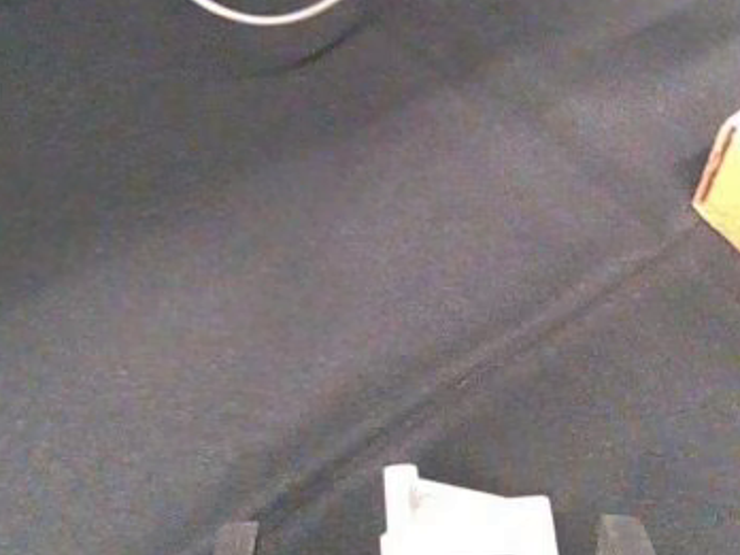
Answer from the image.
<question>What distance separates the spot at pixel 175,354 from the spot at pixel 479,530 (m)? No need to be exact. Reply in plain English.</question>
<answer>The distance of the spot at pixel 175,354 from the spot at pixel 479,530 is about 0.10 m.</answer>
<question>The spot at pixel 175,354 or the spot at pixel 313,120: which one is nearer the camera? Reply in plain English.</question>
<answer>Depth-wise, of the spot at pixel 175,354 and the spot at pixel 313,120, the nearer is the spot at pixel 175,354.</answer>
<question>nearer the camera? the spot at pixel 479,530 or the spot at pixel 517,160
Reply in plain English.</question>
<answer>When the spot at pixel 479,530 and the spot at pixel 517,160 are compared by distance to the camera, the closer is the spot at pixel 479,530.</answer>
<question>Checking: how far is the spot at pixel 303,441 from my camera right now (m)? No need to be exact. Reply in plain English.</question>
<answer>The spot at pixel 303,441 appears at a camera distance of 0.23 m.</answer>
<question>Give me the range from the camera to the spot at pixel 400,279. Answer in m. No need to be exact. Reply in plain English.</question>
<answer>Measured from the camera, the spot at pixel 400,279 is 0.25 m away.</answer>
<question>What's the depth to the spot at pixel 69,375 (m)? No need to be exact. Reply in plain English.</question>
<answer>Along the camera's viewing axis, the spot at pixel 69,375 is 0.24 m out.</answer>
